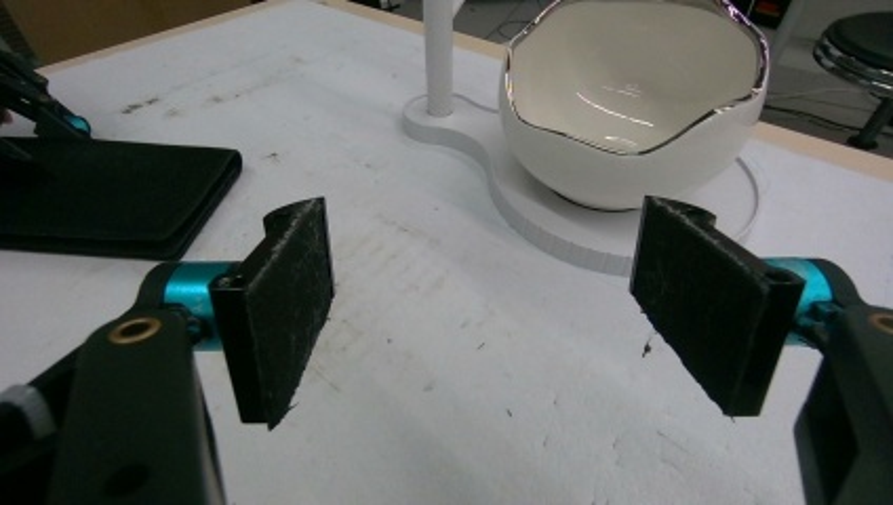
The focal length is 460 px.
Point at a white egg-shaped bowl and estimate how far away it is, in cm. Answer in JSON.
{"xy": [632, 95], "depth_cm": 28.9}
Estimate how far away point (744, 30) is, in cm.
22.7
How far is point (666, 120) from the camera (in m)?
0.280
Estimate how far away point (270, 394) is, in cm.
7.9
